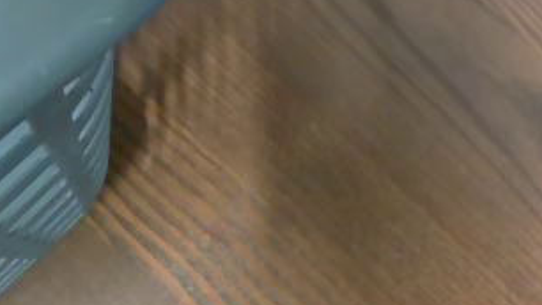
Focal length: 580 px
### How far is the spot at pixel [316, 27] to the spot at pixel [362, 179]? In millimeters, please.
105

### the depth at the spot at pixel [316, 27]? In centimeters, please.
38.5

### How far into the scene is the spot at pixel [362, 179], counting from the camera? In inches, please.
14.2

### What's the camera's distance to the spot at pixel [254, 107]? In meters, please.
0.363

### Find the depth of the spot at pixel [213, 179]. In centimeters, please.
34.6

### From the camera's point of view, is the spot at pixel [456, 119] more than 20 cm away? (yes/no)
yes

